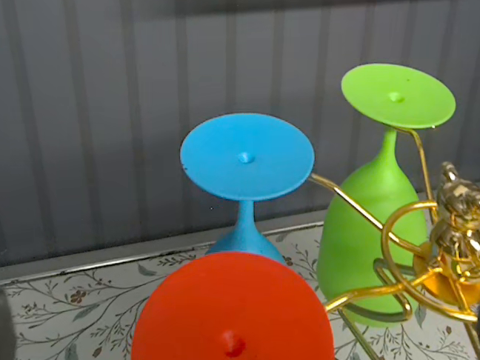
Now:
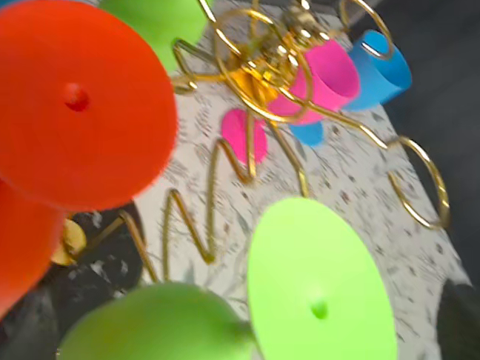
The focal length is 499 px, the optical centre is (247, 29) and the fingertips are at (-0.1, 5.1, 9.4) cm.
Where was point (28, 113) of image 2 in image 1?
out of view
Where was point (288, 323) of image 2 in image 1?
out of view
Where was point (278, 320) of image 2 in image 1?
out of view
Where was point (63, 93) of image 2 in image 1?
[221, 344]
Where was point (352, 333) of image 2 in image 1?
out of view
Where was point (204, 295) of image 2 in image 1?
out of view
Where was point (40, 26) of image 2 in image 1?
[193, 287]
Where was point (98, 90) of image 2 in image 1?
[250, 331]
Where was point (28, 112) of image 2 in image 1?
out of view
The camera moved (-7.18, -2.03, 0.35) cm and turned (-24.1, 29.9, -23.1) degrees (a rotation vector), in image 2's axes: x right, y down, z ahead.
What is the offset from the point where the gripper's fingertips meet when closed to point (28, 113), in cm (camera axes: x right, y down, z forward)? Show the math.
Same point in image 1: out of view, so can't triangulate
Estimated depth ≈ 15.7 cm
Right of the camera = (x − centre x) × depth / focal length = (28 − 247) × 15.7 / 499 = -6.9 cm
Down from the camera = (y − centre y) × depth / focal length = (113 − 29) × 15.7 / 499 = 2.6 cm
From the fingertips = (right, down, depth) − fingertips = (-6.9, 2.6, 15.7) − (-0.1, 5.1, 9.4) = (-6.8, -2.5, 6.3) cm
Between the fingers? no
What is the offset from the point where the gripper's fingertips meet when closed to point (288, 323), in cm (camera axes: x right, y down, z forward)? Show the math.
Same point in image 1: out of view, so can't triangulate
Estimated depth ≈ 17.5 cm
Right of the camera ≈ 1.5 cm
Down from the camera ≈ 9.7 cm
From the fingertips = (right, down, depth) − fingertips = (1.5, 9.7, 17.5) − (-0.1, 5.1, 9.4) = (1.6, 4.6, 8.1) cm
Between the fingers? no
